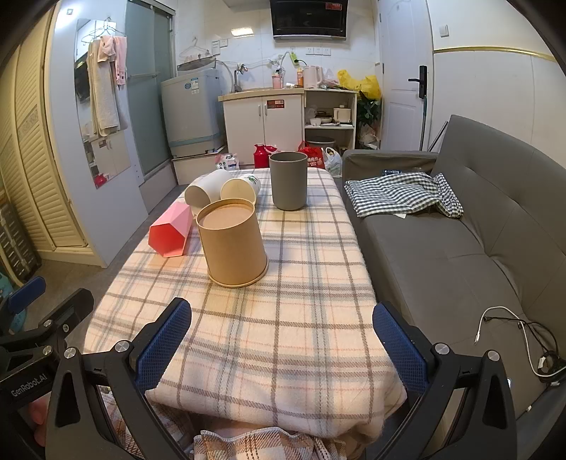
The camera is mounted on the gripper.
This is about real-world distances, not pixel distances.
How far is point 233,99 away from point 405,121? About 145.8 centimeters apart.
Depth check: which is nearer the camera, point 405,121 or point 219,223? Going with point 219,223.
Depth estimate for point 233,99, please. Estimated at 159.5 centimeters.
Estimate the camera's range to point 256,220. I'd say 26.4 centimeters.
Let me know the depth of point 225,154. It's roughly 180.8 centimeters from the lens.
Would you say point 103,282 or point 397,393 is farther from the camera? Looks like point 103,282.
